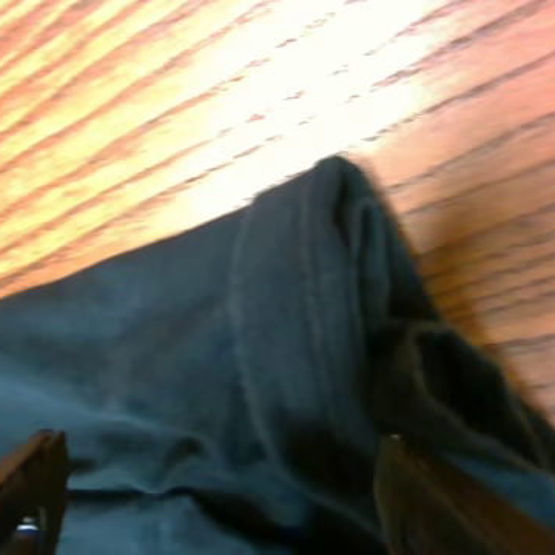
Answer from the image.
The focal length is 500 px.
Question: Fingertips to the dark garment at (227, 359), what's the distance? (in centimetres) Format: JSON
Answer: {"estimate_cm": 3.9}

